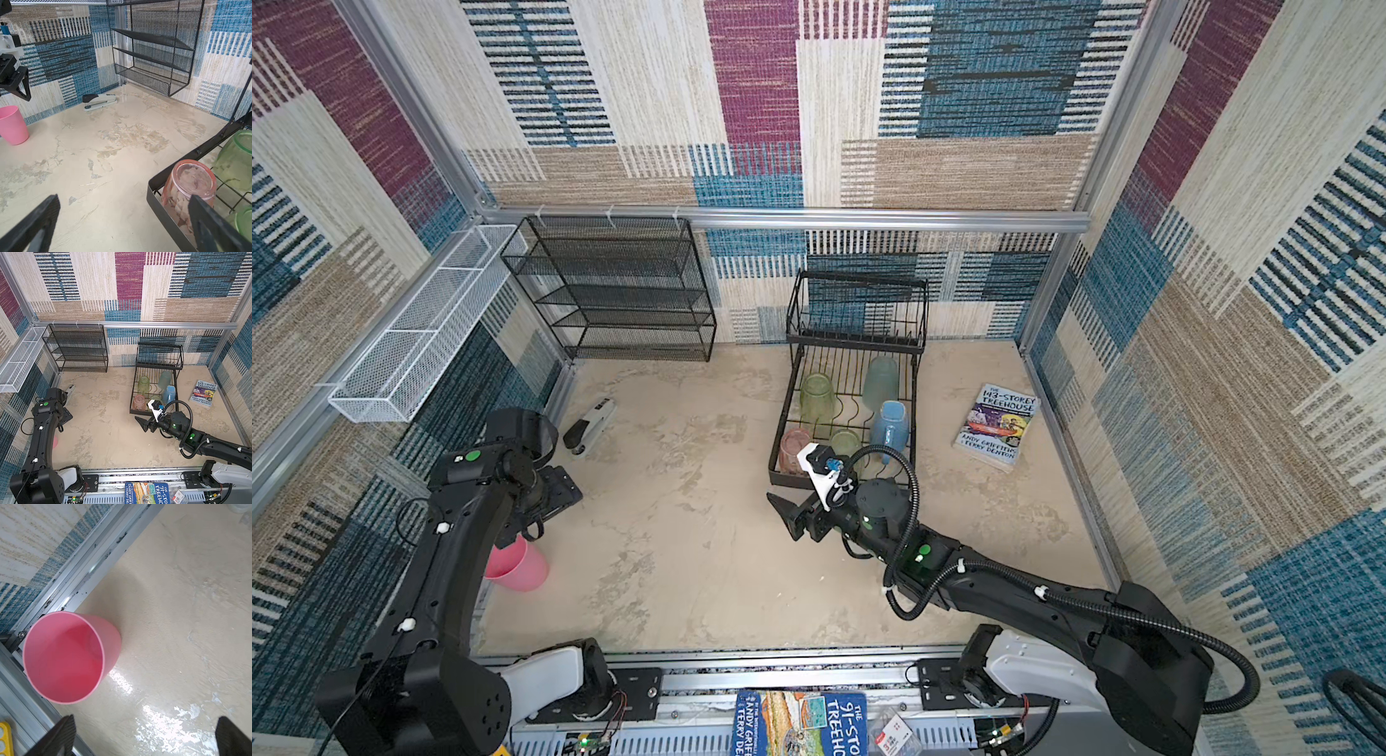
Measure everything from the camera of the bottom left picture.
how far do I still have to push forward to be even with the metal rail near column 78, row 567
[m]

Still 0.246 metres.

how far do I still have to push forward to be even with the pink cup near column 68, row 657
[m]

Still 0.113 metres.

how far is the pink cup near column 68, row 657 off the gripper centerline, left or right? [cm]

9.7 centimetres to the left to line up with the pink cup near column 68, row 657.

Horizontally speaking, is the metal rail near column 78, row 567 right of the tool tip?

no

